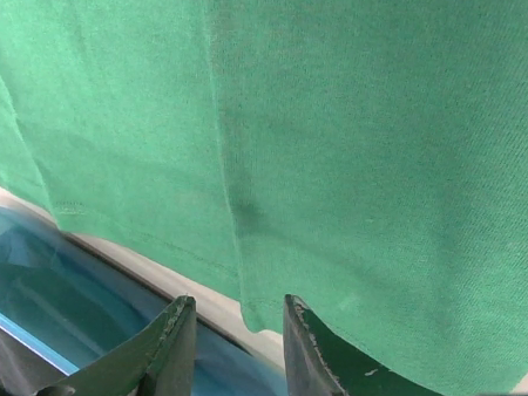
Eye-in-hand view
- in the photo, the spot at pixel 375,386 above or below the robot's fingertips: below
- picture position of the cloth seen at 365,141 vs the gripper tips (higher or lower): higher
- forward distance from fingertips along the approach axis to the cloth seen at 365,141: 1 in
